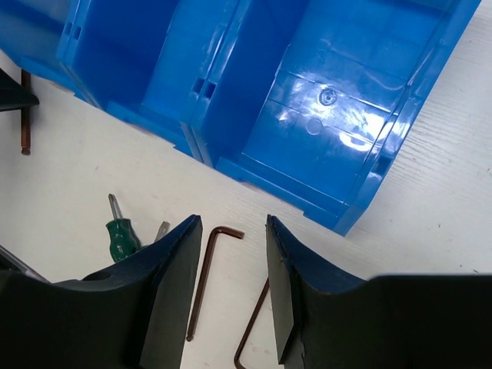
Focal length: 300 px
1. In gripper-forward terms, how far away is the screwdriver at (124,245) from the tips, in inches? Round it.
Approx. 4in.
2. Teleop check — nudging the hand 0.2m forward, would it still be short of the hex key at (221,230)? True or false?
false
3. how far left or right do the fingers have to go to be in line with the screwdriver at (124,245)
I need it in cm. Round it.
About 15cm to the left.
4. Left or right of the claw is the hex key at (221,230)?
My answer: left.
